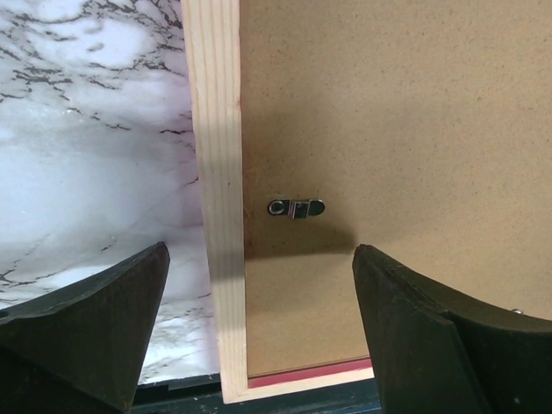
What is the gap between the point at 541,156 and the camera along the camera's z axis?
154mm

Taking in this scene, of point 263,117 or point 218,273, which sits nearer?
point 263,117

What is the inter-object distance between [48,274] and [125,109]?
0.085m

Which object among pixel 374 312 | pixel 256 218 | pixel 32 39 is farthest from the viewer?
pixel 256 218

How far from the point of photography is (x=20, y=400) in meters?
0.065

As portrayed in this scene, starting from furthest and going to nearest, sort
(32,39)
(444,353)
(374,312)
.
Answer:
(374,312) > (32,39) > (444,353)

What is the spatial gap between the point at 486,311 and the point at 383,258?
46mm

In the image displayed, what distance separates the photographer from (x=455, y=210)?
0.532 ft

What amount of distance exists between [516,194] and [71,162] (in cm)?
19.4

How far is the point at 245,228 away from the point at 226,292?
0.033m

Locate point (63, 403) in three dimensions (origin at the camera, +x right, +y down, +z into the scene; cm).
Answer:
(-4.7, 4.4, 7.6)

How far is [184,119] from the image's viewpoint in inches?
4.72

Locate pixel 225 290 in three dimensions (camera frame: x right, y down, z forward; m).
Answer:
(-0.023, 0.038, 0.155)

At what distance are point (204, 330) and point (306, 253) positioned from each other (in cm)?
7.7

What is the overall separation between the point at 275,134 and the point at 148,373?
16.6 centimetres

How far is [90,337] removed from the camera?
3.37 inches

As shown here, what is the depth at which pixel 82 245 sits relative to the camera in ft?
0.464

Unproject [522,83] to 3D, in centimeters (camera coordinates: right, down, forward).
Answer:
(9.5, -4.8, 13.1)

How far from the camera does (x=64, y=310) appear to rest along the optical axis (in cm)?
7.7

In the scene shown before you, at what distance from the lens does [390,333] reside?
4.06 inches

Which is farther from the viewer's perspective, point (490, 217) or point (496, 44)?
point (490, 217)

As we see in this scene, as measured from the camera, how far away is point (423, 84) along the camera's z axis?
0.406ft

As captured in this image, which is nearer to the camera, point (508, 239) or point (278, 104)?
point (278, 104)
